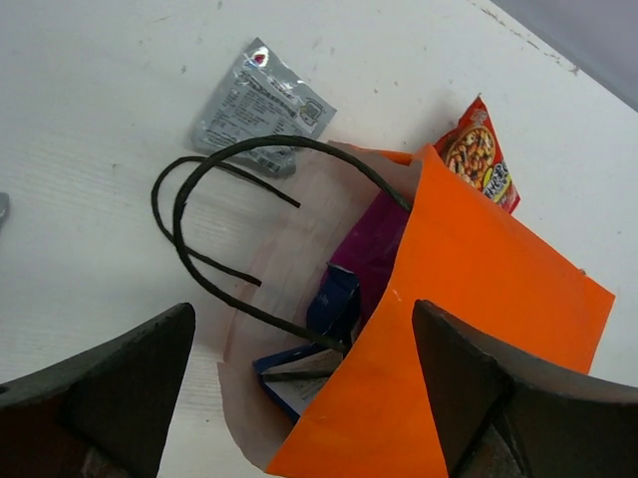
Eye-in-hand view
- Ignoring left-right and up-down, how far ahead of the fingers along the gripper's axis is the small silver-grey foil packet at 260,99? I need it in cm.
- 21.4 centimeters along the approach axis.
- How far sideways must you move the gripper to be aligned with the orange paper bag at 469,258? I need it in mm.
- Roughly 86 millimeters to the right.
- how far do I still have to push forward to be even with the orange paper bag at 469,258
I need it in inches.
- 2.1 inches from the fingertips.
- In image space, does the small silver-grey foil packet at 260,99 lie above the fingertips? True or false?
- True.
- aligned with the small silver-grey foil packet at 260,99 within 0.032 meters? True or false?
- False.
